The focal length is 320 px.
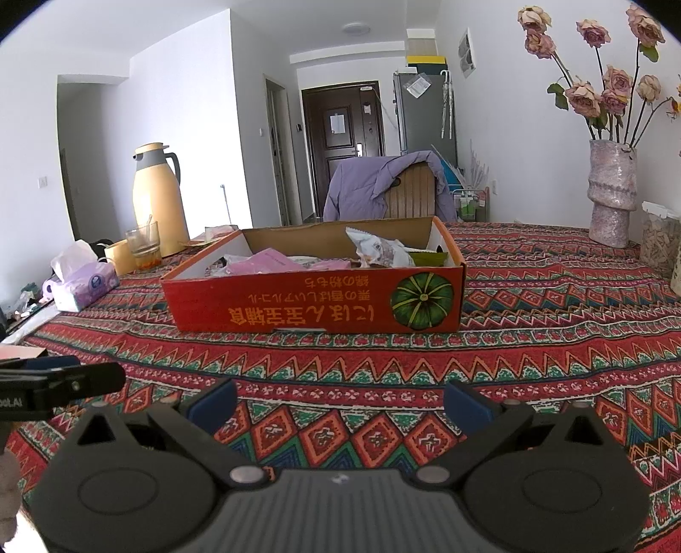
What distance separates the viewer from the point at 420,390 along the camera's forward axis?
0.234m

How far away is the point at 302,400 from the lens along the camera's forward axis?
238 mm

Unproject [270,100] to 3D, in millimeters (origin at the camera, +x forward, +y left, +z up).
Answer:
(3178, 866, 2512)

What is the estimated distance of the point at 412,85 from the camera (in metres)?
2.465

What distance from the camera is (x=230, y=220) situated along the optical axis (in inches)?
113.16

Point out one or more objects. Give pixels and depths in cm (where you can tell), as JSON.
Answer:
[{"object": "glass", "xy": [145, 246]}, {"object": "shallow red cardboard box", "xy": [315, 304], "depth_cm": 30.6}, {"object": "purple jacket", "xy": [383, 187], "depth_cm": 122.4}, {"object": "yellow thermos", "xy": [158, 198], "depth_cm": 68.0}, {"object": "tissue pack", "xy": [85, 283], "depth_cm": 47.8}]

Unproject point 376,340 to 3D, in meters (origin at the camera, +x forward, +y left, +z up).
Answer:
(0.305, -0.033, -0.031)

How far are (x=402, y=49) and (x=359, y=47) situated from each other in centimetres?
60.1

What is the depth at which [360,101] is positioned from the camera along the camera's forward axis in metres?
4.045

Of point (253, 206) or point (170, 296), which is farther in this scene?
point (253, 206)

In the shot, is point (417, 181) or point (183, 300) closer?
point (183, 300)

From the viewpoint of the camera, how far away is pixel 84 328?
1.301ft

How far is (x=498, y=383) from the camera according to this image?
22.7 centimetres

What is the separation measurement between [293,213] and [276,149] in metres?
0.915

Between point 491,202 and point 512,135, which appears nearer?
point 512,135

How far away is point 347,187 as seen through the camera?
1.277m

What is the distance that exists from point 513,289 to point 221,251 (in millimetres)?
422

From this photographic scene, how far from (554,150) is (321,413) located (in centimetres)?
126.9
